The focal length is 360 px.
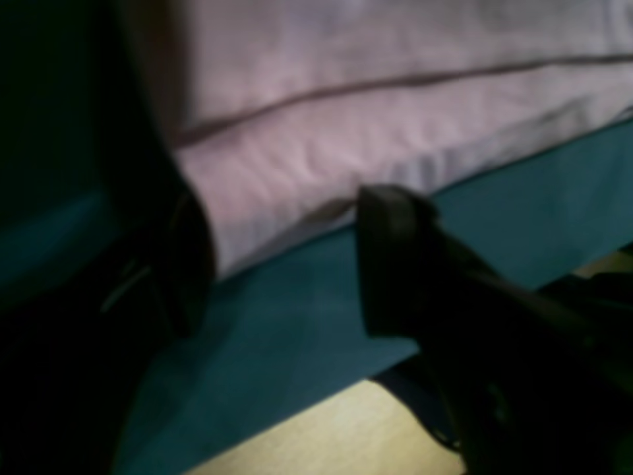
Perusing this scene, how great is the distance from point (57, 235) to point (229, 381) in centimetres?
7.7

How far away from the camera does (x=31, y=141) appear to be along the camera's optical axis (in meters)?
0.09

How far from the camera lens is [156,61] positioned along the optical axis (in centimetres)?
9.8

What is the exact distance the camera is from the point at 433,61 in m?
0.14

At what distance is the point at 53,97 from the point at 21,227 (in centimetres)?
3.6

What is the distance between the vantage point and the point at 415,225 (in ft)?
0.27

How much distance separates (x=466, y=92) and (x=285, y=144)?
0.09 m

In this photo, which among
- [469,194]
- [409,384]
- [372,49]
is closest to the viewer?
[372,49]

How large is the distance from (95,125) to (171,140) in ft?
0.07

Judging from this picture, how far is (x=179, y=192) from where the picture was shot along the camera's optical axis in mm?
105

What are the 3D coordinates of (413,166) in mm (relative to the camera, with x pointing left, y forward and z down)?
(-38, 144, -28)

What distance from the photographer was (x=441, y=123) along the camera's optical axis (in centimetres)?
14.9

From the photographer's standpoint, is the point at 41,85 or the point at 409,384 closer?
the point at 41,85

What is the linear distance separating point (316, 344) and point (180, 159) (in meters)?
0.09

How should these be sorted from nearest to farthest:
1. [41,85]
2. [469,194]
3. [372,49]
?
[41,85], [372,49], [469,194]

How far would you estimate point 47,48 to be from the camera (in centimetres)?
8.8

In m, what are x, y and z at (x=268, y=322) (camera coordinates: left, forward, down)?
(0.019, 0.137, 0.033)

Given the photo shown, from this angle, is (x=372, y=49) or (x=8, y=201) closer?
(x=8, y=201)

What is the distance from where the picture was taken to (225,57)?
104 millimetres

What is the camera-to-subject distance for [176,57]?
99 mm

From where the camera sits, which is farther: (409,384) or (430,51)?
(409,384)

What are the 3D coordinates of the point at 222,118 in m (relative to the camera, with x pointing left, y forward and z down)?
(0.028, 0.107, -0.036)

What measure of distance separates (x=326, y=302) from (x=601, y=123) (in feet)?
0.65
